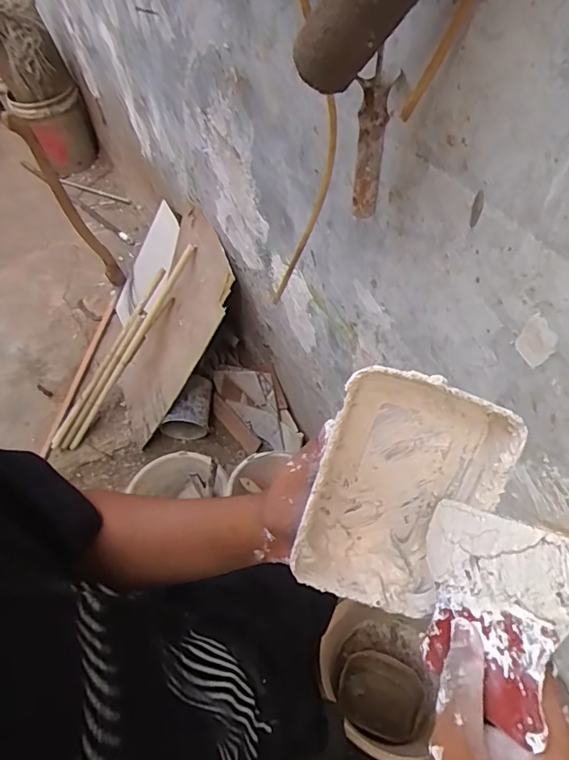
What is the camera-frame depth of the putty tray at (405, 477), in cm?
34.4
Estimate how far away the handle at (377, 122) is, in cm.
54.7
